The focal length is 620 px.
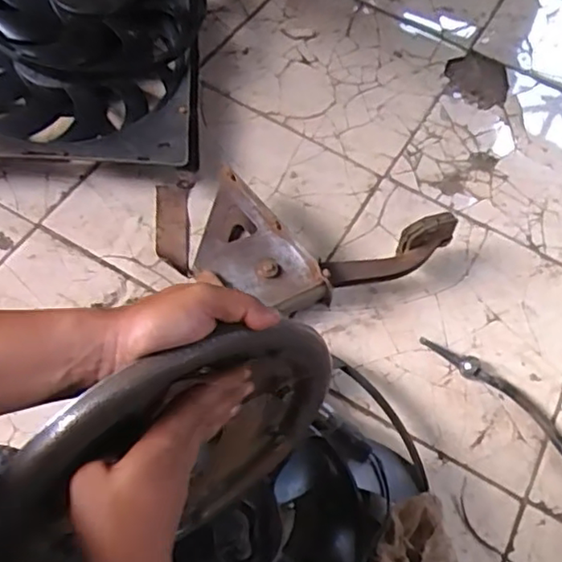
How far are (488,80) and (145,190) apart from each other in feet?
2.251

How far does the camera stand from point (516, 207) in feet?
3.413

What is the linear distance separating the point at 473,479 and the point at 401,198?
18.25 inches

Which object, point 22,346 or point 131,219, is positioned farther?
point 131,219

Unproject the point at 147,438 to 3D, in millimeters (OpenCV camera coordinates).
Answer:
(-86, 102, 395)

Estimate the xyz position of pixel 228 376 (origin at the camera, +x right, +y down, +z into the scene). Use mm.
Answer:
(-35, 65, 415)

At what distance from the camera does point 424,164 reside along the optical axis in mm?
1070

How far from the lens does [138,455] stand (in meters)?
0.384

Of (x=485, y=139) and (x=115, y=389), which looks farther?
(x=485, y=139)

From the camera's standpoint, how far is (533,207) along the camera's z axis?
1045 millimetres

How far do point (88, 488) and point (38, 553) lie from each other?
0.129 metres

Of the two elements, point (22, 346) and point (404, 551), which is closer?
point (22, 346)

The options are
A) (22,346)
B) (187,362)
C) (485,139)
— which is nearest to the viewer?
(22,346)

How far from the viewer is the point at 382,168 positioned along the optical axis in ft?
3.444

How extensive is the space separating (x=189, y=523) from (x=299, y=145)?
0.657 metres

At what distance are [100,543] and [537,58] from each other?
1.226m

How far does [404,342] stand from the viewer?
88.7cm

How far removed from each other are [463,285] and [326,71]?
1.530 ft

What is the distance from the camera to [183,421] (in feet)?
1.343

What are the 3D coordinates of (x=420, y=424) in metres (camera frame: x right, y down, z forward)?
(0.191, 0.198, 0.831)

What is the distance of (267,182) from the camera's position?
0.995 m

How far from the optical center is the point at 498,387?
0.865m

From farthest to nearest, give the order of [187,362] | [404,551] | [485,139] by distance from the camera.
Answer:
[485,139], [404,551], [187,362]
